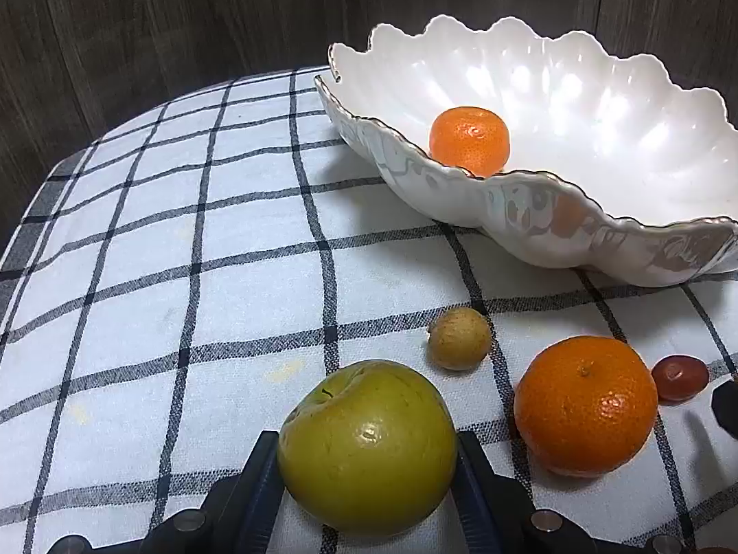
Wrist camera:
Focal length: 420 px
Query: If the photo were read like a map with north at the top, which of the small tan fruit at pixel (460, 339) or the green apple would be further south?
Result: The green apple
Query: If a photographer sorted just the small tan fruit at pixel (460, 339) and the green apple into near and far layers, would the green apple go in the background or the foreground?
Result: The foreground
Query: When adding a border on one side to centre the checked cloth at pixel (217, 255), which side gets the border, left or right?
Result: Left
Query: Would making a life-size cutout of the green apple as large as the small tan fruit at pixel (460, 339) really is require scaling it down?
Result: Yes
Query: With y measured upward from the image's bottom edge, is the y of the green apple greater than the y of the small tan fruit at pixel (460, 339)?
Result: No
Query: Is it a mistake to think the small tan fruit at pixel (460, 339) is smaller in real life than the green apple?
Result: No
